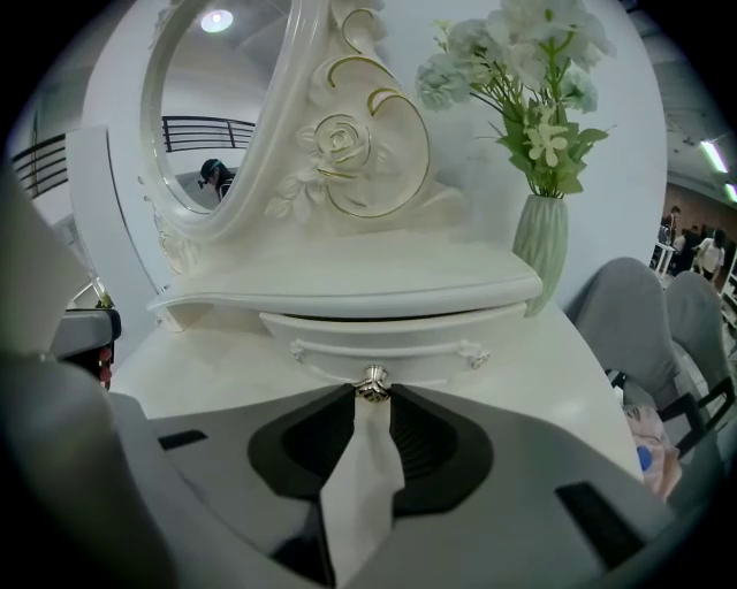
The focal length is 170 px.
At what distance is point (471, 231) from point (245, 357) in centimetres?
31.6

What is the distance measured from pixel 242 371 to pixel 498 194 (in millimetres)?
353

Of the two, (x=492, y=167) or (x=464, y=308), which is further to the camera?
(x=492, y=167)

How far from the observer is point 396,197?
16.0 centimetres

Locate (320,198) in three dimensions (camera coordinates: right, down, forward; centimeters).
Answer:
(-5.7, -11.3, 17.8)

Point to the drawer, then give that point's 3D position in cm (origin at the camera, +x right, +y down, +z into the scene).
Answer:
(379, 337), at (0.5, 2.4, 10.3)

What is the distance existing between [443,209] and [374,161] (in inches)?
3.28

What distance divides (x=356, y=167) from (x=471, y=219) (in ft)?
0.417

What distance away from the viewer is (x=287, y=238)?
222 mm

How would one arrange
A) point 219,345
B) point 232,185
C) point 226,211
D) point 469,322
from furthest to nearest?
point 219,345
point 226,211
point 232,185
point 469,322

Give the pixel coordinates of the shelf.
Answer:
[344,288]

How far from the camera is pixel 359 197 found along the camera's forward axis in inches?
6.59

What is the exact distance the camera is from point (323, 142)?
0.451 feet

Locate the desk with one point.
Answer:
(570, 369)

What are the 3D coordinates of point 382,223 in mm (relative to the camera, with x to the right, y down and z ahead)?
(13, -80, 180)

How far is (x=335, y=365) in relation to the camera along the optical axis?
118 millimetres

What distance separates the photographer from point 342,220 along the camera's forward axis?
18.8 cm

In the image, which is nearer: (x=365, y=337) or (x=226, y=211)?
(x=365, y=337)

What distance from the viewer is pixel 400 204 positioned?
0.163 metres

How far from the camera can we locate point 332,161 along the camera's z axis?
0.469 feet
